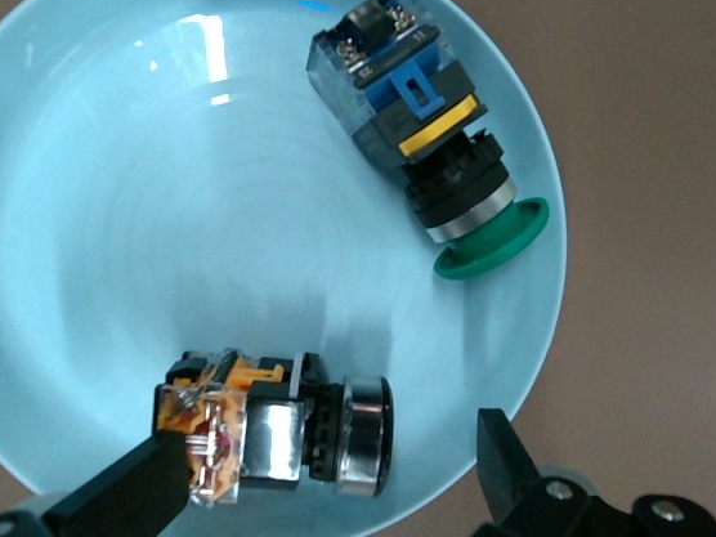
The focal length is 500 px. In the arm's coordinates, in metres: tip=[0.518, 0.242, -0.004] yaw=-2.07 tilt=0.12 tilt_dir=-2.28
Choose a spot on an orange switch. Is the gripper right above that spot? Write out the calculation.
Orange switch: at (269, 426)
Spot straight below the gripper: (333, 422)
Offset right in the image ~ -0.017 m
Offset up in the image ~ 0.017 m
Image right, in the arm's axes = (cos(yaw), sin(yaw)) = (cos(-2.07), sin(-2.07)) = (-0.479, -0.878)
Image up, in the arm's axes = (-sin(yaw), cos(yaw)) = (0.878, -0.479)
Move = offset right * image right + offset up * image up = -0.017 * (-0.479, -0.878) + 0.017 * (0.878, -0.479) = (0.023, 0.007) m
Target = tip + move = (0.518, 0.242) + (0.023, 0.007) = (0.541, 0.249) m
Length of the move = sqrt(0.023**2 + 0.007**2) = 0.024 m
Lined up (within 0.02 m)? 0.024 >= 0.02, so no
